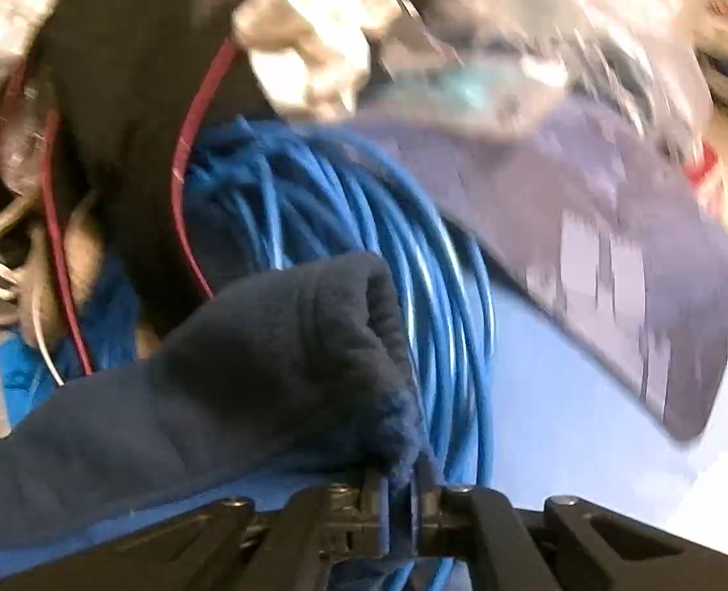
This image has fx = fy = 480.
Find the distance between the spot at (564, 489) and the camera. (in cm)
18.7 cm.
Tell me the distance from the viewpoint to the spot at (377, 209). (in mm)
215 mm.
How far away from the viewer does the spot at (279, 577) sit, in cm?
5.9 cm.
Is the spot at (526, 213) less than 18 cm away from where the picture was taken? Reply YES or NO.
NO.
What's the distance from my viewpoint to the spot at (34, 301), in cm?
29.0 cm.
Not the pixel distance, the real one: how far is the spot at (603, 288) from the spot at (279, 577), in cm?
22.0 cm.
